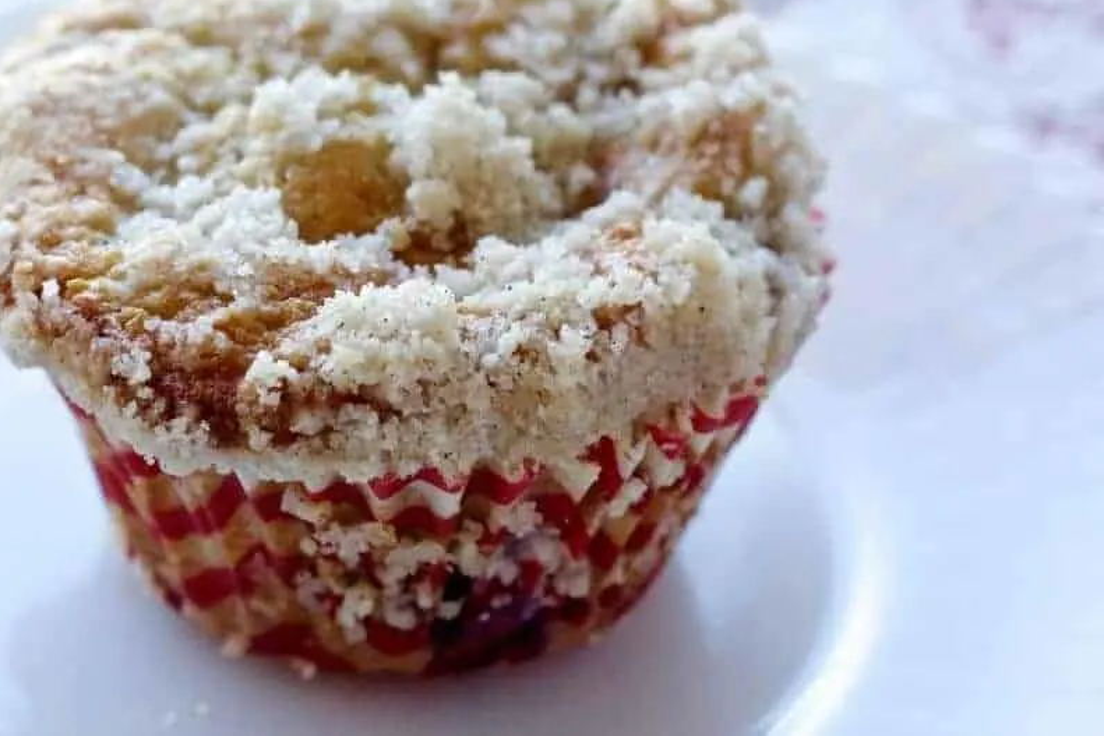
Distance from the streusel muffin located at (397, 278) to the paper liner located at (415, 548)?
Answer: 2.4 cm
